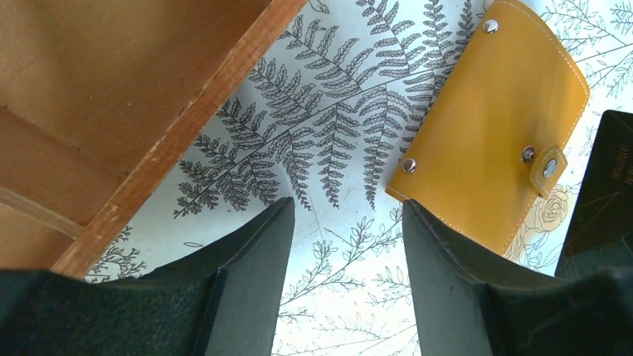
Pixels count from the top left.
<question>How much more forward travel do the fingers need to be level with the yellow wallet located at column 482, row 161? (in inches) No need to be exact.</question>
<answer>1 inch</answer>
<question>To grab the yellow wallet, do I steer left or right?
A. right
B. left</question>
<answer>A</answer>
